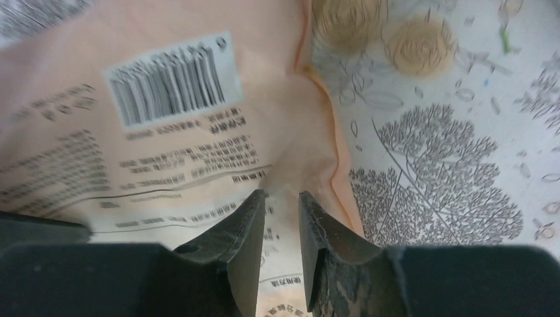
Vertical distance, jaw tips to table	24 mm
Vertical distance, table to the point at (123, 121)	29 mm
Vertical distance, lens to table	164 mm
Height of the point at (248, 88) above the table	21 mm
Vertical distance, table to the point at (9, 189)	42 mm
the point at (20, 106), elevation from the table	41 mm
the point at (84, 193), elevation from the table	23 mm
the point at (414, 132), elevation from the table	0 mm
